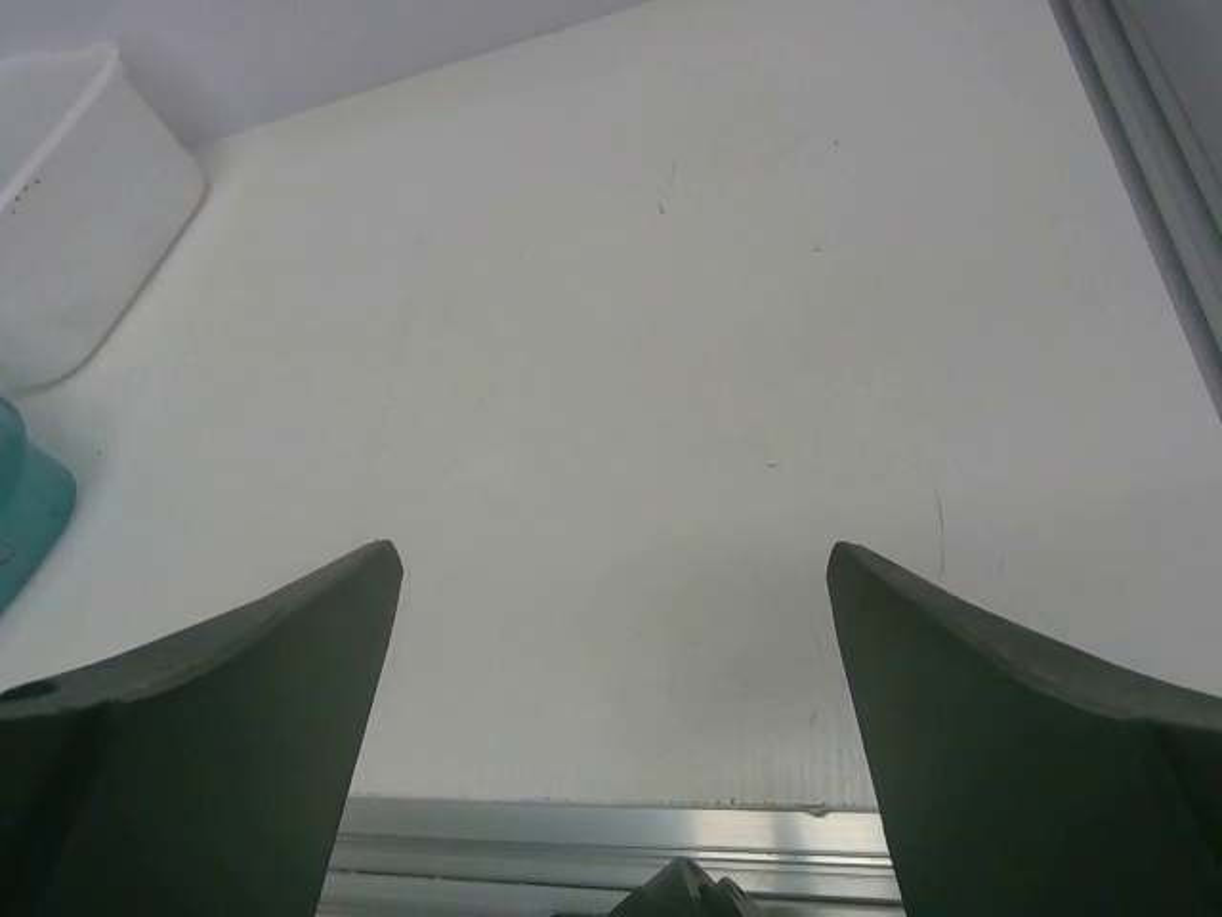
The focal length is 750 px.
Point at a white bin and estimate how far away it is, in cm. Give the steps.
Position in the image: (100, 186)
Opposite edges: (102, 44), (102, 339)
Size in pixels = 339 − 44 = 295 px
Physical size ≈ 28.8 cm
Distance from the camera = focal length × physical size / size in pixels = 750 × 28.8 / 295 = 73.2 cm
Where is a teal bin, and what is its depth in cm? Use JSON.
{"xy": [35, 486], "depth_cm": 58.3}
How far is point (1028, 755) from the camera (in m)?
0.07
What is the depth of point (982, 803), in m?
0.08
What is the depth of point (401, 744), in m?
0.42
